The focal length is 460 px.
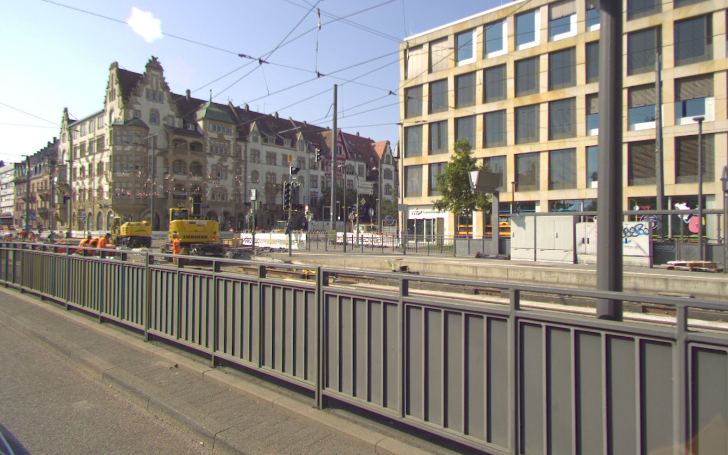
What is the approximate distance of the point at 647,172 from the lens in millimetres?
30547

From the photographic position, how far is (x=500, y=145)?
123ft

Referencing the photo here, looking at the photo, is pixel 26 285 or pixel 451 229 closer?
pixel 26 285

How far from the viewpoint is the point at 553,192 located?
34.4 metres

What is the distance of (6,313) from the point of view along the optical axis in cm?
723

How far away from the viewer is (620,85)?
209 cm

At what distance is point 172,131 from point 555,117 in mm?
54882

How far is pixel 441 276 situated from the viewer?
591 inches

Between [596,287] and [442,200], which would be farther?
[442,200]

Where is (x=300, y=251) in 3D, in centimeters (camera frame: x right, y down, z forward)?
(-383, 142, 2766)

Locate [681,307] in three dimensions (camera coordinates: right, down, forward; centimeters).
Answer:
(607, 149, 874)

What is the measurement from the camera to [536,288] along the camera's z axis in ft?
39.3

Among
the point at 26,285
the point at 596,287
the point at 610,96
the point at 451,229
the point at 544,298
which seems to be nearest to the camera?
the point at 610,96

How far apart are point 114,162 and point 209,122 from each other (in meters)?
14.7

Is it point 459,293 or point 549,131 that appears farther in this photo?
point 549,131

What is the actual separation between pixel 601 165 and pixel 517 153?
1430 inches

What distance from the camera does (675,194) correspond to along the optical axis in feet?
95.8

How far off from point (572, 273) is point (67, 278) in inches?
449

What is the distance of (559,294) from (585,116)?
26108 mm

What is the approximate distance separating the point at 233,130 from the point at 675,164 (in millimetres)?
61370

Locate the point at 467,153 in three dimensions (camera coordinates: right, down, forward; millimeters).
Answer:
(7326, -5085, 32081)

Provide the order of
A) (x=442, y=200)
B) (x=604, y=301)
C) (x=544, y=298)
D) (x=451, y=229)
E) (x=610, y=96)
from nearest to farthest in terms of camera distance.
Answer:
(x=610, y=96)
(x=604, y=301)
(x=544, y=298)
(x=442, y=200)
(x=451, y=229)

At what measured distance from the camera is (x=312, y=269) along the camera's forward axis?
19.8m
